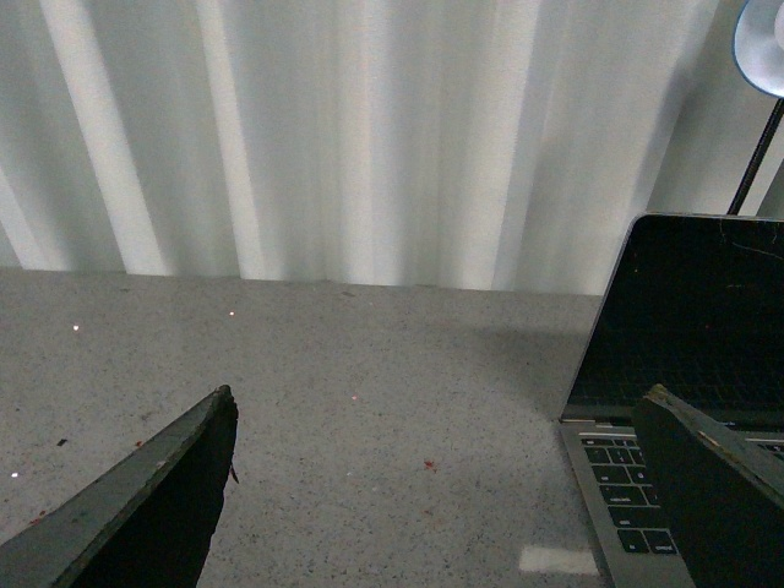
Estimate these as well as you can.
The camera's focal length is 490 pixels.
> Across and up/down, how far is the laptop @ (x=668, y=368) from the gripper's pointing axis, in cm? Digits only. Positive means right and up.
(21.8, -17.6)
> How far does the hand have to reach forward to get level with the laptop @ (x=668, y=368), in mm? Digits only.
239
